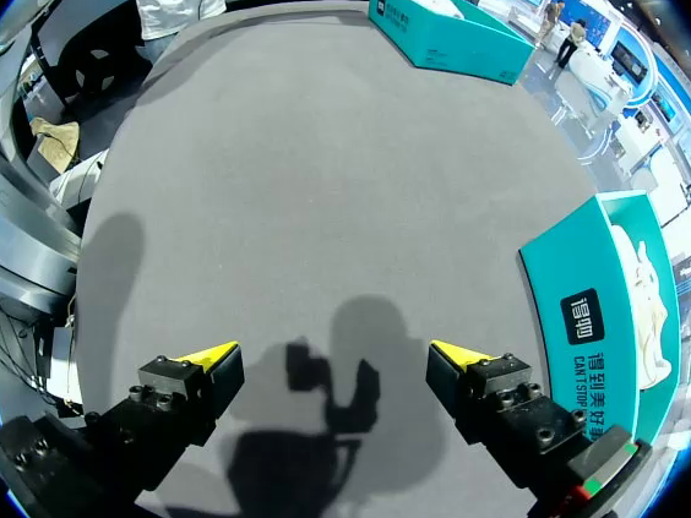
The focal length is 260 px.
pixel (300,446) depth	0.196 m
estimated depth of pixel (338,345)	0.233 m
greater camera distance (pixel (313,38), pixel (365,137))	Pixel (313,38)
